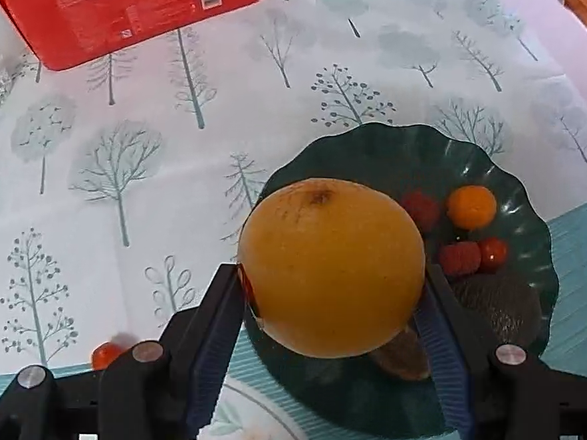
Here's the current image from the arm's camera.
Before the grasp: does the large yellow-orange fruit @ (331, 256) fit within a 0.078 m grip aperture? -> yes
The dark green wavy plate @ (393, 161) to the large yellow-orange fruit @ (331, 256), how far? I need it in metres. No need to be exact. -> about 0.24 m
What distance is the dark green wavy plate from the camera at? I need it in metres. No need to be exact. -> about 0.33 m
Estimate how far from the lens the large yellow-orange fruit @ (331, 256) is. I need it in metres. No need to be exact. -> about 0.09 m
